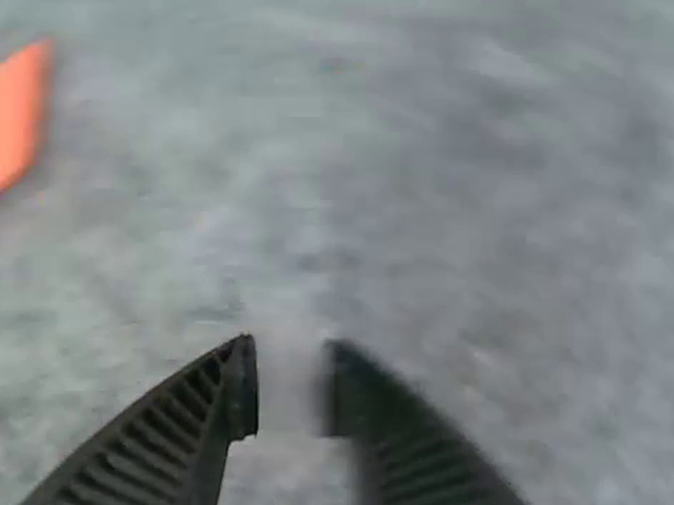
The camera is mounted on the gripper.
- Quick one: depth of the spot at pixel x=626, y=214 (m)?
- Looks like 0.219 m.
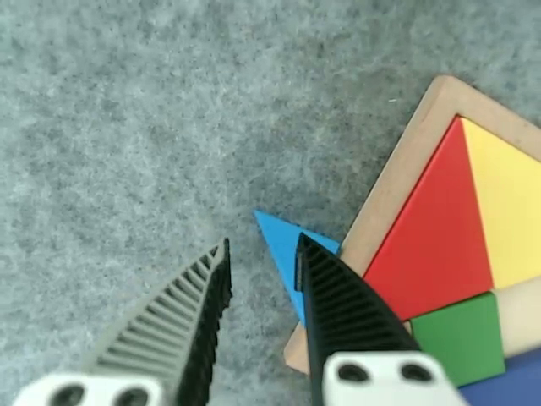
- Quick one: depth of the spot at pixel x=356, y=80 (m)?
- Looks like 0.137 m.
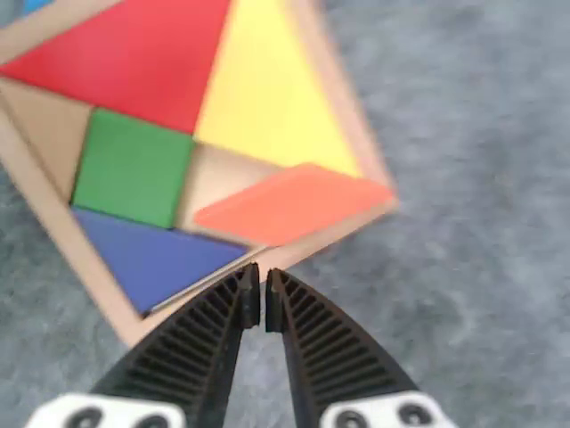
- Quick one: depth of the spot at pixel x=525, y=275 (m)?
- Looks like 0.183 m.
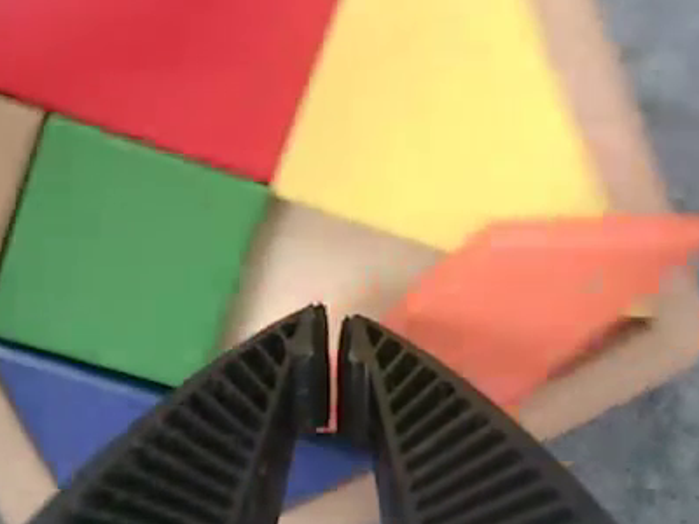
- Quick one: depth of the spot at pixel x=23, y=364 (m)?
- Looks like 0.130 m.
